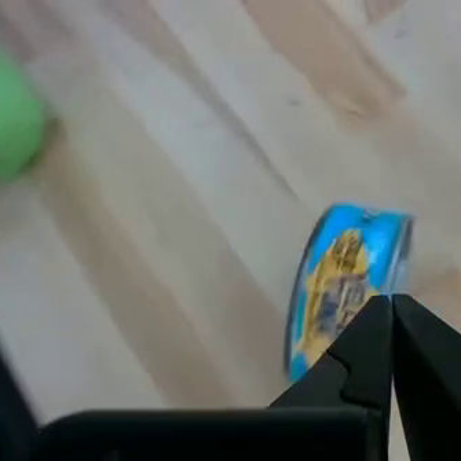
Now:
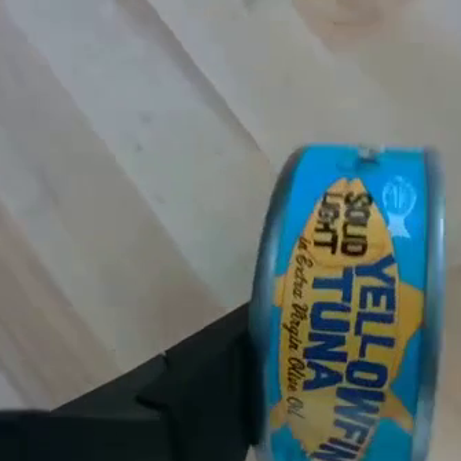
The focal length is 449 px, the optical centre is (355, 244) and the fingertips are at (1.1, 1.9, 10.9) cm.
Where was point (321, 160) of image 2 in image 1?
[341, 217]
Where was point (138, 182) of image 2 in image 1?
[217, 219]
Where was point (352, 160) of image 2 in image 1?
[358, 219]
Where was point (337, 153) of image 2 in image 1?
[351, 214]
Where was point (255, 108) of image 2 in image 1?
[295, 169]
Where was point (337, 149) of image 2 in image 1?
[351, 211]
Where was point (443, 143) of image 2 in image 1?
[424, 195]
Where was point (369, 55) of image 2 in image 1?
[375, 135]
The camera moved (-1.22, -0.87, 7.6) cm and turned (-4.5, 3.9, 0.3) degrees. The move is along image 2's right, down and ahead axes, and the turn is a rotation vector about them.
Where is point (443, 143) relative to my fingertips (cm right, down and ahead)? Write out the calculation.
Same point in image 1: (424, 195)
Lens distortion: small
Corrected for the turn = (424, 195) rotated by (4.5, -3.9, -0.3) degrees = (393, 159)
Shift in x = 393 - 443 = -50 px
Pixels from centre = 393 - 355 = 38 px
Depth = (focal length × move right - pixels from centre × move ahead) / shift = (449 × (-1.22) - 38 × 7.6) / (-50) = (-547.78 - 288.8) / (-50) = -836.58 / (-50) = 16.7 cm
Right of the camera = (x - centre x) × depth / focal length = (443 - 355) × 16.7 / 449 = 3.3 cm
Down from the camera = (y - centre y) × depth / focal length = (143 - 244) × 16.7 / 449 = -3.8 cm
From the fingertips = (right, down, depth) - fingertips = (3.3, -3.8, 16.7) - (1.1, 1.9, 10.9) = (2.2, -5.7, 5.8) cm
If I closed now, would that point be between the fingertips? no
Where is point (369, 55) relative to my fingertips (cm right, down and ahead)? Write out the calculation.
Same point in image 1: (375, 135)
Lens distortion: small
Corrected for the turn = (375, 135) rotated by (4.5, -3.9, -0.3) degrees = (344, 97)
Shift in y = 97 - 55 = 42 px
Pixels from centre = 97 - 244 = -147 px
Depth = (focal length × move down - pixels from centre × move ahead) / shift = (449 × (-0.87) - (-147) × 7.6) / 42 = (-390.63 - (-1117.2)) / 42 = 726.57 / 42 = 17.3 cm
Right of the camera = (x - centre x) × depth / focal length = (369 - 355) × 17.3 / 449 = 0.5 cm
Down from the camera = (y - centre y) × depth / focal length = (55 - 244) × 17.3 / 449 = -7.3 cm
From the fingertips = (right, down, depth) - fingertips = (0.5, -7.3, 17.3) - (1.1, 1.9, 10.9) = (-0.6, -9.2, 6.4) cm
If I closed now, would that point be between the fingertips? no
